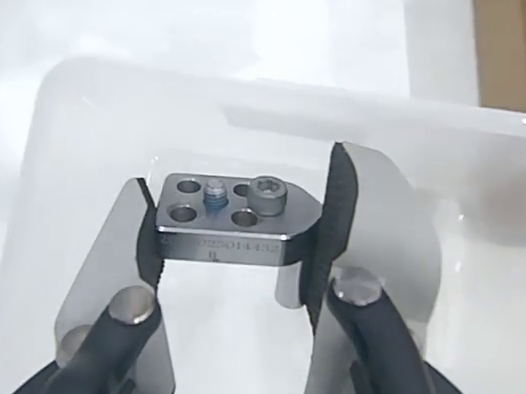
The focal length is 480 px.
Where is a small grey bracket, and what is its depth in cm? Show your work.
Pixel: (234, 228)
Edges: (156, 214), (315, 224)
Apparent size = √((315 - 156)² + (224 - 214)²) = 159 px
Physical size ≈ 3.8 cm
Depth = focal length · physical size / apparent size = 480 · 3.8 / 159 = 11.5 cm
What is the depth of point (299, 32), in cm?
26.9
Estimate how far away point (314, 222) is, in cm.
11.6
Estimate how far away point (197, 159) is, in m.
0.262
